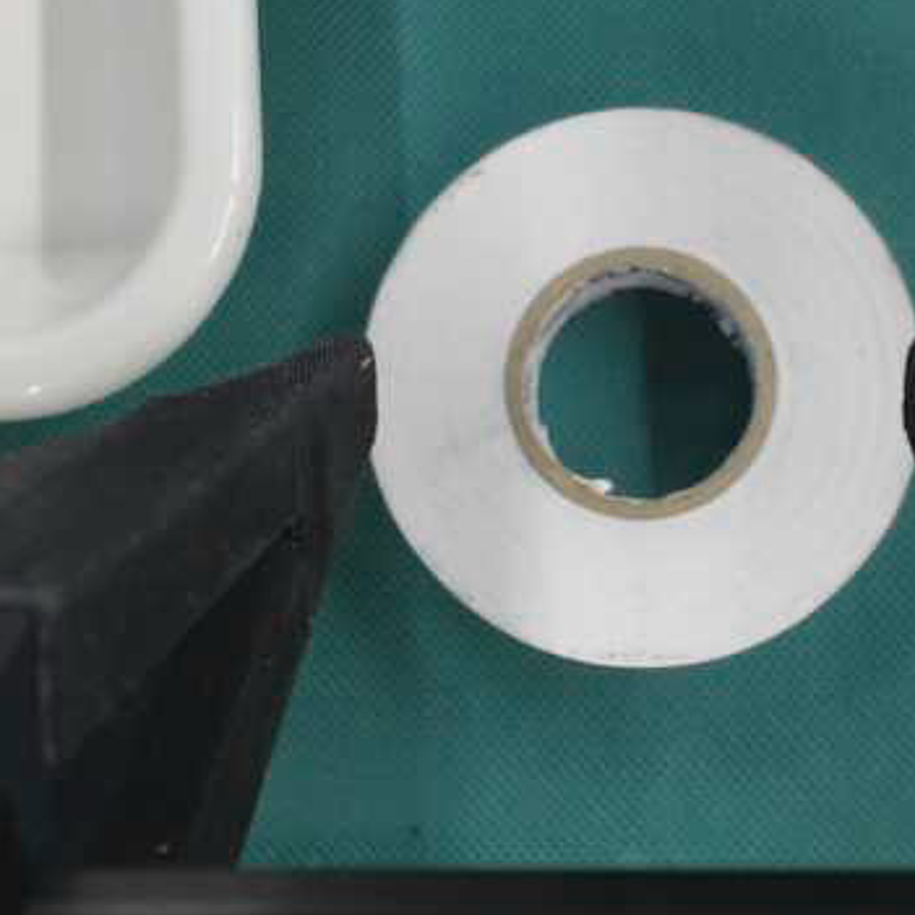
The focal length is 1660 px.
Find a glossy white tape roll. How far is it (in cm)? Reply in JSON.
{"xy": [595, 204], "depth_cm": 22.6}
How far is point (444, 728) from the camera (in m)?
0.234
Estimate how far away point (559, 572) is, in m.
0.218
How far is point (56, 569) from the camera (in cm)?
9.7
